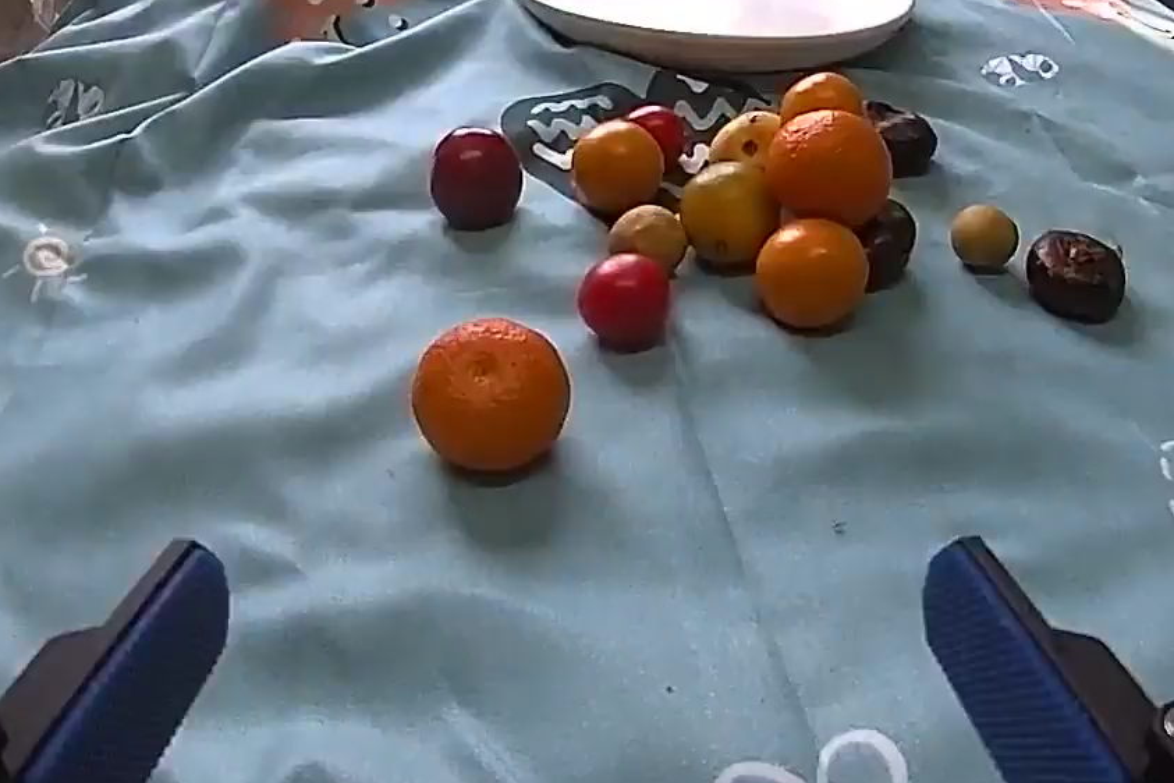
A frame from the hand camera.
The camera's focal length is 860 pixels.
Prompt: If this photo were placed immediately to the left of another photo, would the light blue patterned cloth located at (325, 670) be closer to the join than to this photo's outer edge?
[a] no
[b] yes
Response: [a]

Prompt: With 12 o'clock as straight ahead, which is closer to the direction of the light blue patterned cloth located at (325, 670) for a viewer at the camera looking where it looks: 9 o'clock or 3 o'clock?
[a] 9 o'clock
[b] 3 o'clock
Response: [a]

